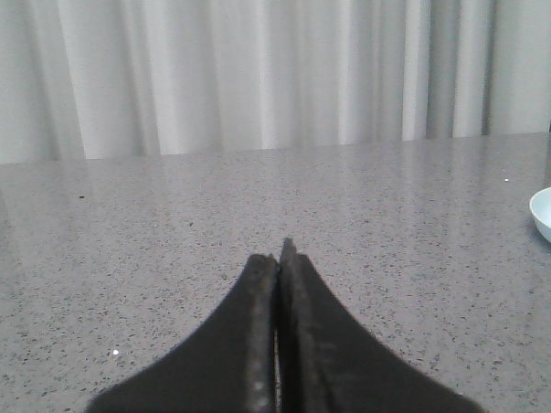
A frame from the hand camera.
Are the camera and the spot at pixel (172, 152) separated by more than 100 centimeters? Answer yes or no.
No.
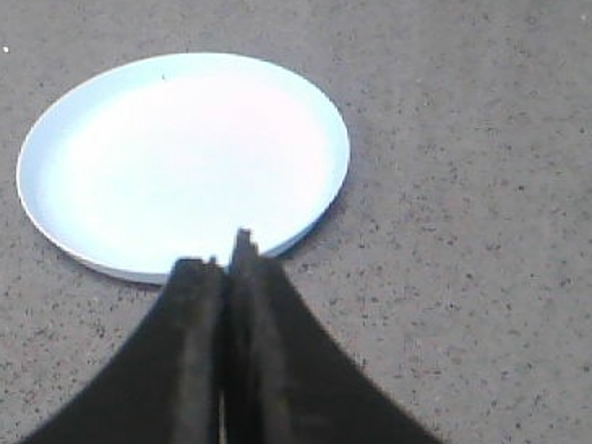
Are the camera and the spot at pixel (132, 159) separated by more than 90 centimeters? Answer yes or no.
No.
